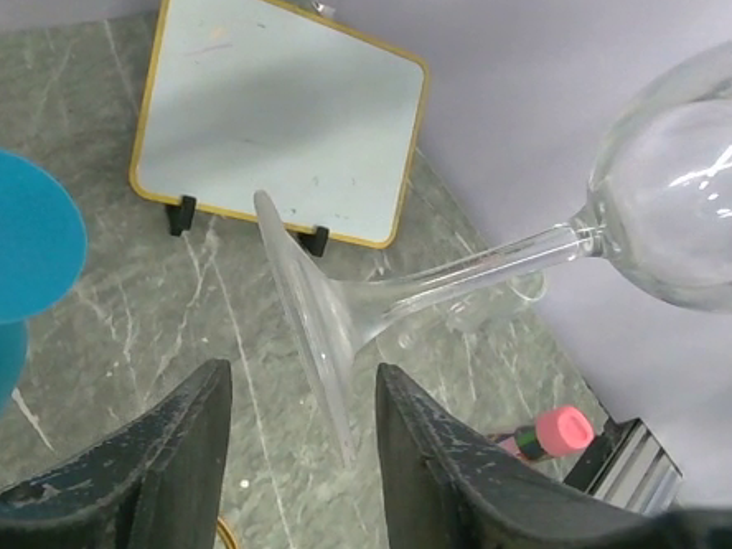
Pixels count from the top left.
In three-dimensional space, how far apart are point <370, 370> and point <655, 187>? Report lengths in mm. 527mm
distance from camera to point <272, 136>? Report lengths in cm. 63.1cm
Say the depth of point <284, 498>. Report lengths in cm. 54.6cm
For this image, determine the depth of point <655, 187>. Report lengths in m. 0.154m
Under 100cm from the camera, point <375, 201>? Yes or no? yes
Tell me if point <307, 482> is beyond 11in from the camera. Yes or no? yes
